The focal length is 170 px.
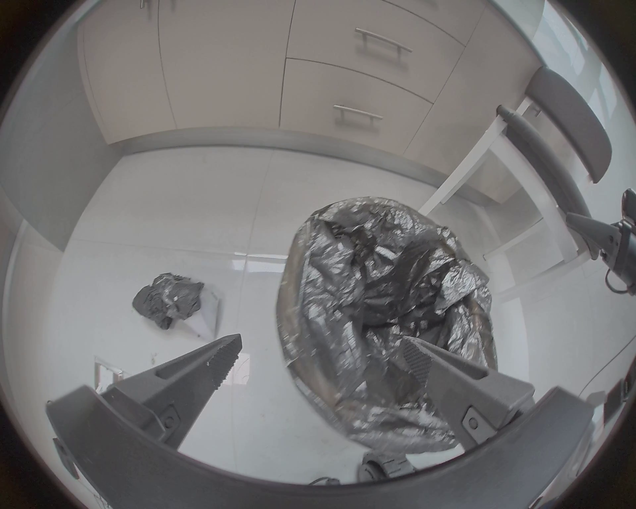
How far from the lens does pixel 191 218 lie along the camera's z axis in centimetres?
40.2

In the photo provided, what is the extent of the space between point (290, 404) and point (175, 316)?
0.28m

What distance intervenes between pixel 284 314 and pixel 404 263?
165mm

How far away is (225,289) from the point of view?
34.6 centimetres

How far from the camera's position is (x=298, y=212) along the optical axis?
1.566 ft

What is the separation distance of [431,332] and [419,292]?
5.5 centimetres

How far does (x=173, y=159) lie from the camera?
0.49 m

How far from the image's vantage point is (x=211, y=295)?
315 millimetres

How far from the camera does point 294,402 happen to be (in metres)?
0.27

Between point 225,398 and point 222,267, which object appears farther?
point 222,267

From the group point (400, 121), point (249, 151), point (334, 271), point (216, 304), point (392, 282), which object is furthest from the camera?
point (249, 151)

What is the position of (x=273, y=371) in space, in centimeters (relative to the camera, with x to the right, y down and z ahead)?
(-8.7, 22.9, 29.1)

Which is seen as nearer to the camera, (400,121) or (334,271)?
(334,271)

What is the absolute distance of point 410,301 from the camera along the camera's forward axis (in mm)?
211

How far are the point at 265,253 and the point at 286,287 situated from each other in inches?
11.67

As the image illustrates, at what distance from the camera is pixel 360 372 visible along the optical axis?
100 millimetres

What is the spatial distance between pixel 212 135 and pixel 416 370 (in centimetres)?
81.6

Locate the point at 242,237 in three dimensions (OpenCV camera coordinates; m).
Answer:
(-0.191, -0.046, 0.410)

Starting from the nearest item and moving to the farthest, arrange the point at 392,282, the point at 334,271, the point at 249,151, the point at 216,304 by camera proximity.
the point at 334,271, the point at 392,282, the point at 216,304, the point at 249,151

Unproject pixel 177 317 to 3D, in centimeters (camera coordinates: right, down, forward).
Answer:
(-25.8, 11.4, 24.9)

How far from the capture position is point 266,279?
377 mm

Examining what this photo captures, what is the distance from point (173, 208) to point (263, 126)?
1.251 ft
